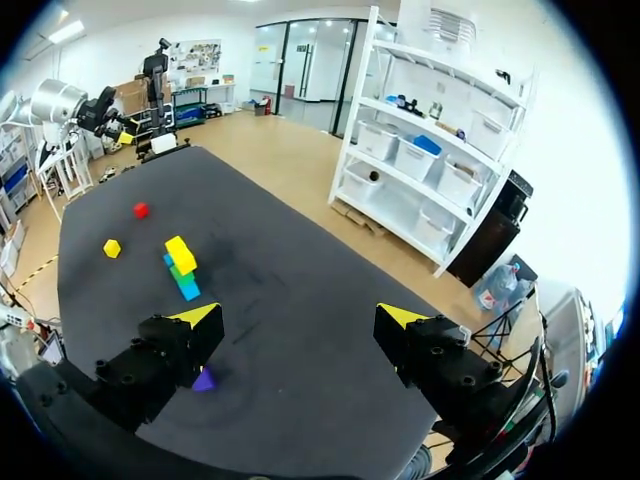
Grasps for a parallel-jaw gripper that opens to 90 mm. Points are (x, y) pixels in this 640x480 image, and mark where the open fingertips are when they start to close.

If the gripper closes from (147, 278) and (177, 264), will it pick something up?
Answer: No

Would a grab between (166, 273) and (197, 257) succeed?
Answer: Yes

